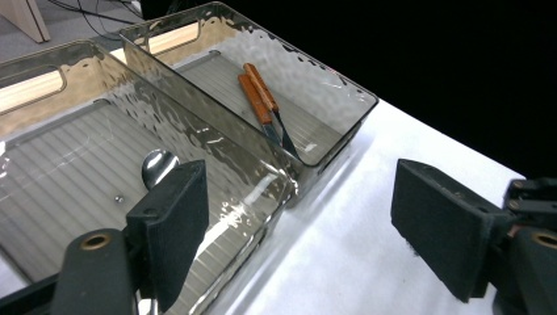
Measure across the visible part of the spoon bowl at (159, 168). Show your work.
True span ≈ 3.7 cm
Edge pixels: (142, 180), (170, 153)
Span in pixels = √((170 - 142)² + (180 - 153)²) = 39 px
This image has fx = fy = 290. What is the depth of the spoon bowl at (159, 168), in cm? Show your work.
Distance from the camera = focal length · true span / span in pixels = 290 · 3.7 / 39 = 27.5 cm
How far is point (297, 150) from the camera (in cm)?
35.4
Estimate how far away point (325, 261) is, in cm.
27.1
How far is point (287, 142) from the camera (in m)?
0.350
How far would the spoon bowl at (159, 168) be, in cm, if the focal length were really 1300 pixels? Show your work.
Distance from the camera = focal length · true span / span in pixels = 1300 · 3.7 / 39 = 123.3 cm
